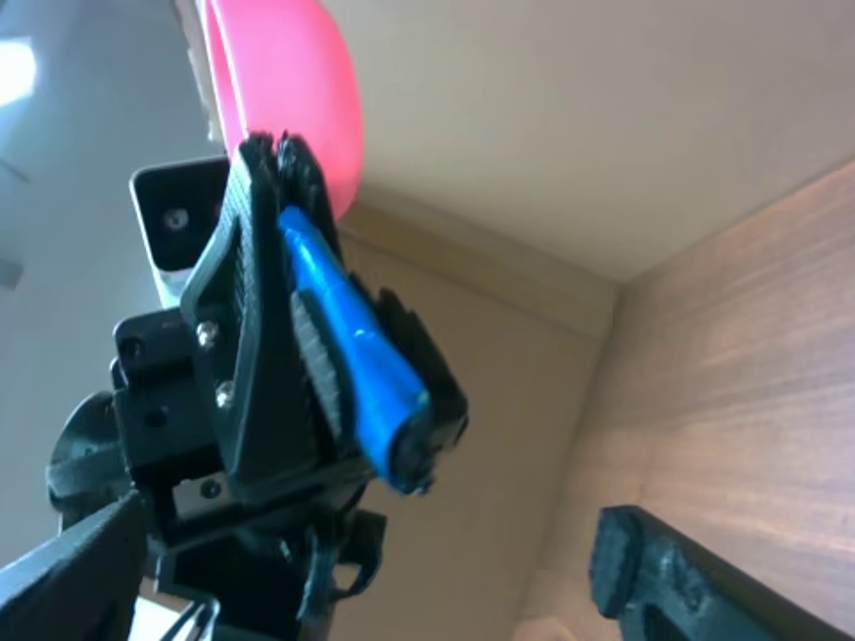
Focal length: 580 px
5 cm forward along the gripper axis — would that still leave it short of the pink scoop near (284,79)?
Yes
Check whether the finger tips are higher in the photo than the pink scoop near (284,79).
No
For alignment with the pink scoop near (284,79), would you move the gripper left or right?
Left
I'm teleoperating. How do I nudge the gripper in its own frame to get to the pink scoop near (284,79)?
Left 2.3 cm / up 6.6 cm / forward 8.0 cm
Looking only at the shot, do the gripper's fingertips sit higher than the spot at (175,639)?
Yes
